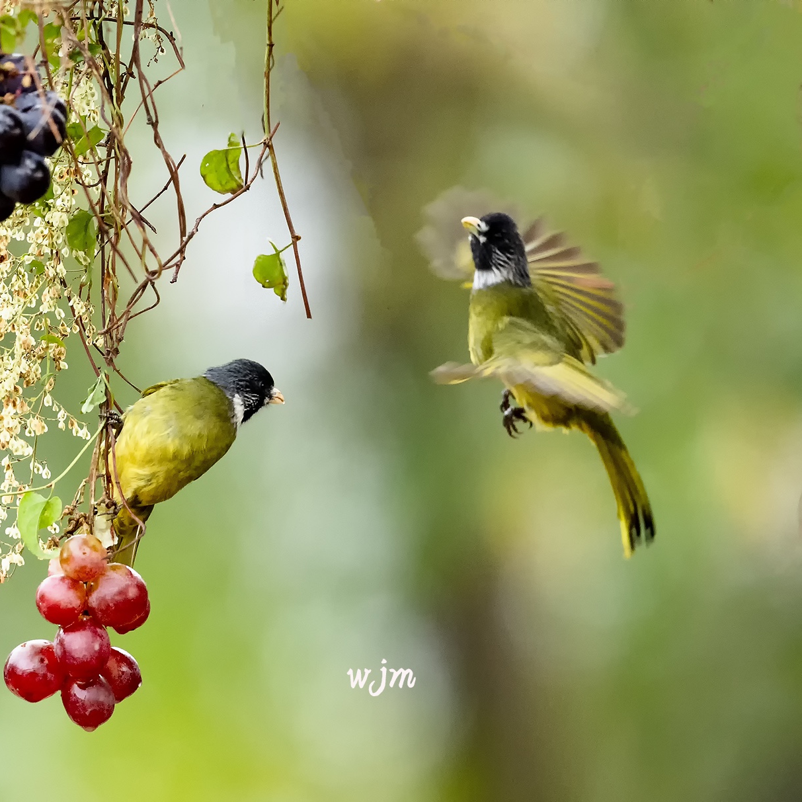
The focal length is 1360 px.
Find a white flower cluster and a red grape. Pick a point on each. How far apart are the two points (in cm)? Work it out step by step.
White flower cluster: pixel (8, 349), depth ≈ 61.9 cm
Red grape: pixel (118, 597), depth ≈ 57.2 cm
Offset across the image ≈ 12.0 cm
Depth offset = 61.9 − 57.2 = 4.7 cm
Distance = √(offset across the image² + depth offset²) = √(12.0² + 4.7²) = 12.9 cm
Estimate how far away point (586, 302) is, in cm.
84.2
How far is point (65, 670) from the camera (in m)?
0.58
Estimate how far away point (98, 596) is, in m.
0.57
